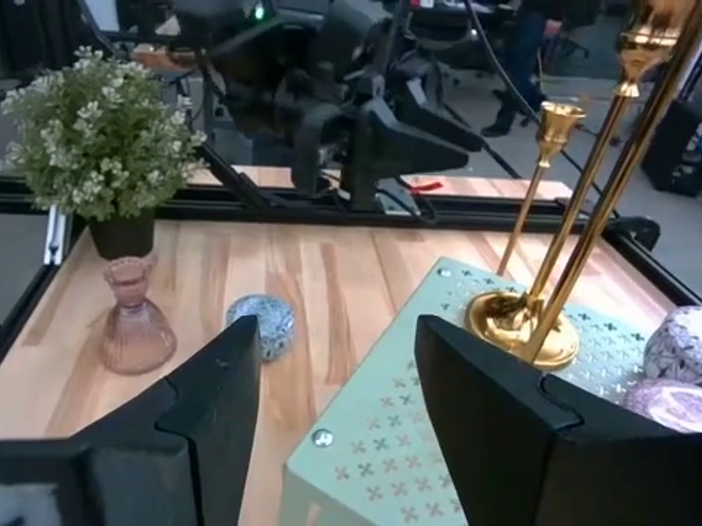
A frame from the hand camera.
- how far away is point [531, 417] from the camera in this shot
No need to be exact.
- 66 mm.
- Looking from the camera, how much further away is point [688, 116] than point [660, 386]? No need to be exact.
- 2913 mm.
- Where along the depth axis is point [692, 218], counting from the camera? No need to be exact.
- 2946 mm.
- ok so point [135, 414] and point [691, 301], which one is further away from the camera in this shot
- Point [691, 301].
- From where this photo was taken, how far away is point [16, 98]? No need to be exact.
- 404 mm.
